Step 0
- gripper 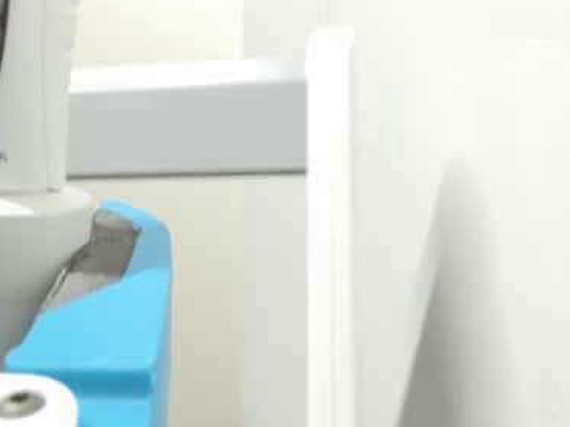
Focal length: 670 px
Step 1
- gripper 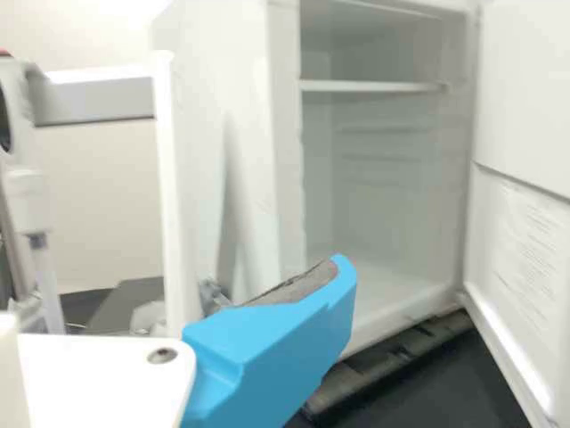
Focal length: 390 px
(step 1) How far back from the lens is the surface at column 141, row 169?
1.188 metres
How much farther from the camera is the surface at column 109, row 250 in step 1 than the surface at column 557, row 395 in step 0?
0.977 metres
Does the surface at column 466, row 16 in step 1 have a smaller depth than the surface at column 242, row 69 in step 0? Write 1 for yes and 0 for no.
0
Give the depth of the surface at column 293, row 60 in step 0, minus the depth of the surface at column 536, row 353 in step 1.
-0.059 metres
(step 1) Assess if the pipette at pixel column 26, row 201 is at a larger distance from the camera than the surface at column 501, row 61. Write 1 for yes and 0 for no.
0
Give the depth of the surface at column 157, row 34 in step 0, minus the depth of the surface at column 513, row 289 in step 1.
0.646 metres
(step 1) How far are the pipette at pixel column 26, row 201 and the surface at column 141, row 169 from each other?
0.861 metres
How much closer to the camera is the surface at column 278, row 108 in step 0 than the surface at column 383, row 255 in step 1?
0.383 metres
